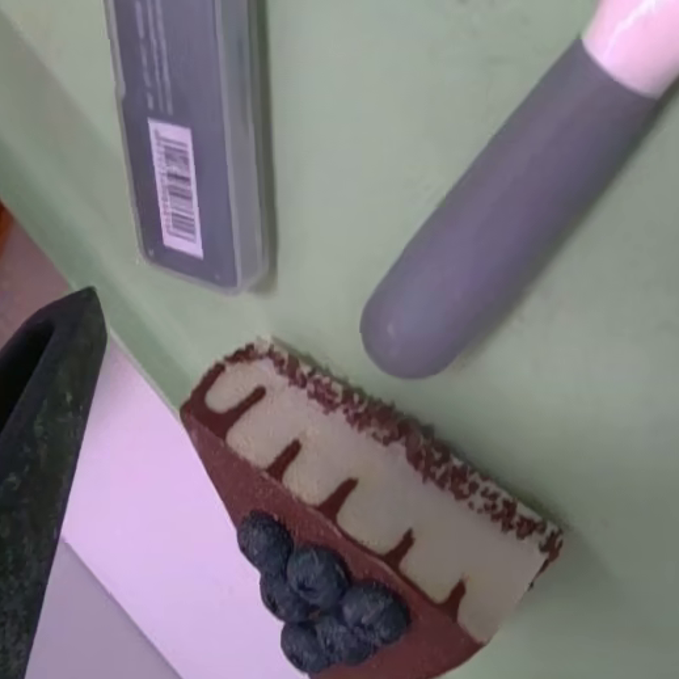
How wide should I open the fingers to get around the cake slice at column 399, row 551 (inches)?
Just about 2.3 in.
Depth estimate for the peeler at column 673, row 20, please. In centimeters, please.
That's 13.0 cm.
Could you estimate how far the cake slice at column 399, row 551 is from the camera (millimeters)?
Close to 196 mm.
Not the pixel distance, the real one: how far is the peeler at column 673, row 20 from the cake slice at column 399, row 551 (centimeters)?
approx 12.4 cm
